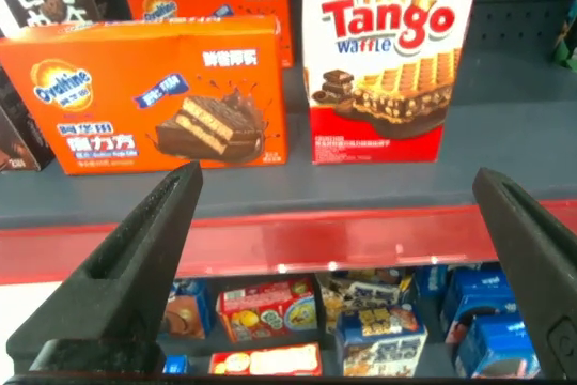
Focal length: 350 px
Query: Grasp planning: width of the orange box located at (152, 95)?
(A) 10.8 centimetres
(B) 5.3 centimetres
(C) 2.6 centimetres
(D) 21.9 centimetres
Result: A
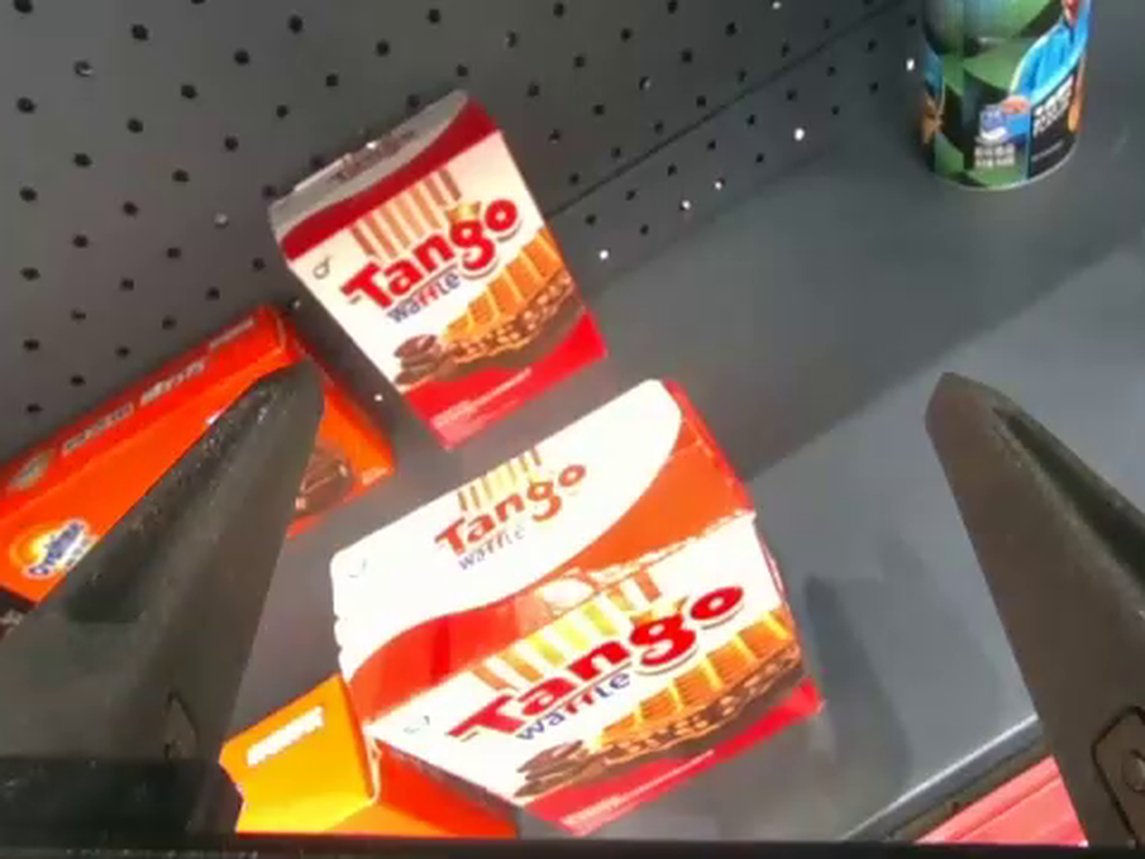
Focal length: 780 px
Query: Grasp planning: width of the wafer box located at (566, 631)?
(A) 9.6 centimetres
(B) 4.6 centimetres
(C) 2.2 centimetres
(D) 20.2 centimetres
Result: A
